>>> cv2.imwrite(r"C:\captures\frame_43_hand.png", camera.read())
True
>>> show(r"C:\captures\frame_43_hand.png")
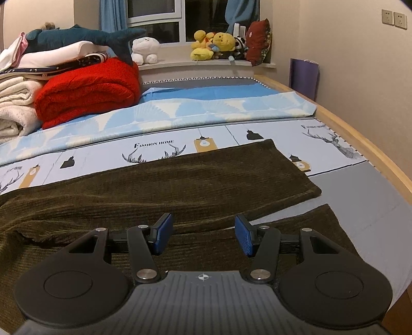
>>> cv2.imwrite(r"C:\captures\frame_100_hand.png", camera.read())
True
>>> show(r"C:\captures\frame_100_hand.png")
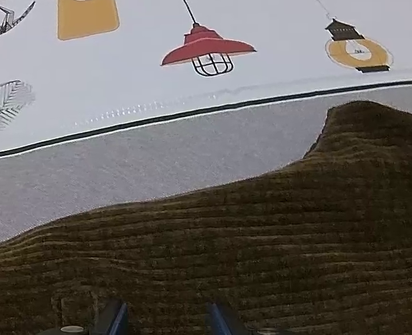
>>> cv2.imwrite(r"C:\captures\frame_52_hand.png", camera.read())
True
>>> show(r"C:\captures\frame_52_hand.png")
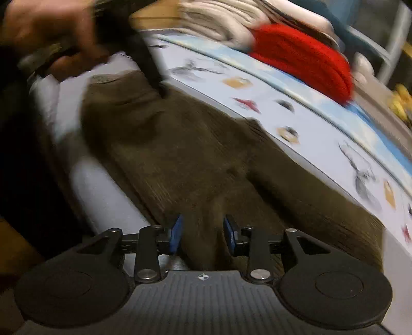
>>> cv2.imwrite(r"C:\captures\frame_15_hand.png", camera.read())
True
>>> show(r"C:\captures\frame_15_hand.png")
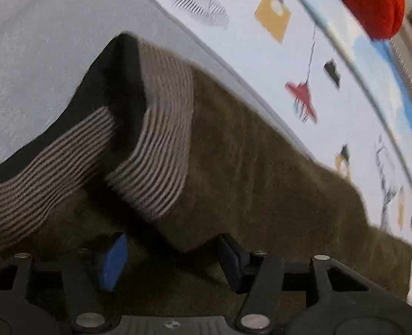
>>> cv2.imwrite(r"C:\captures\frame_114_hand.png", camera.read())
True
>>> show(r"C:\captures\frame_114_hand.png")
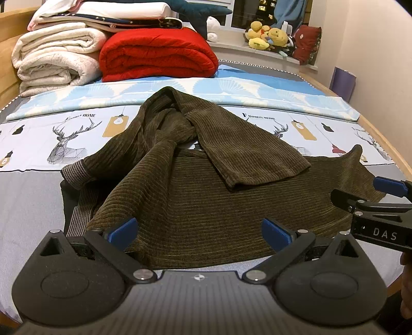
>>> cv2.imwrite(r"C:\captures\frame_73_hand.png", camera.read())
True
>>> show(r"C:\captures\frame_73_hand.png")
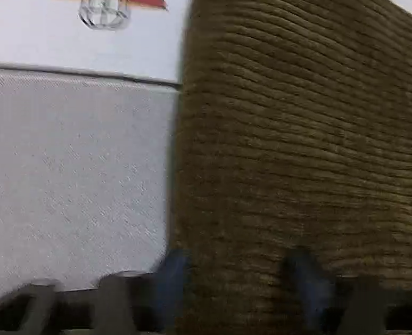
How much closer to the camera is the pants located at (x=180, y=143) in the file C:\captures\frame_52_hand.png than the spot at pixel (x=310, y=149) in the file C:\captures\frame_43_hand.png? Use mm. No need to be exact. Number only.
250

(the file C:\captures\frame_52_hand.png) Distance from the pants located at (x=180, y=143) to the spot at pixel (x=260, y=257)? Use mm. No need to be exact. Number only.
242

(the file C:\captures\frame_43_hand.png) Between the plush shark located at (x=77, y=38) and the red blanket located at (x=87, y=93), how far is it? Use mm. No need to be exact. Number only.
402

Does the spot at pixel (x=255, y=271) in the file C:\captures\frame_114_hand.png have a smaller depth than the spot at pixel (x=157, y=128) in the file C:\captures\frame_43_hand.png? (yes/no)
yes

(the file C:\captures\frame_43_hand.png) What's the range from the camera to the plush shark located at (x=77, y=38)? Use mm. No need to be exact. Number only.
688

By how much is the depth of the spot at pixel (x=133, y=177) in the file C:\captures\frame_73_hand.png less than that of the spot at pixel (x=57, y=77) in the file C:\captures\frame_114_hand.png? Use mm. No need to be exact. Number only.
468

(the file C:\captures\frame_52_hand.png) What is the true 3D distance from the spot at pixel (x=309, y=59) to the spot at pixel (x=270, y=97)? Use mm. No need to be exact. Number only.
423

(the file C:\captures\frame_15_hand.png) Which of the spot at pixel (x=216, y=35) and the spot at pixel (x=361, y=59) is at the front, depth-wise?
spot at pixel (x=216, y=35)

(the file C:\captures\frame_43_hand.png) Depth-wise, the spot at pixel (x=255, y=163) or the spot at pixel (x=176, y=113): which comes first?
spot at pixel (x=255, y=163)

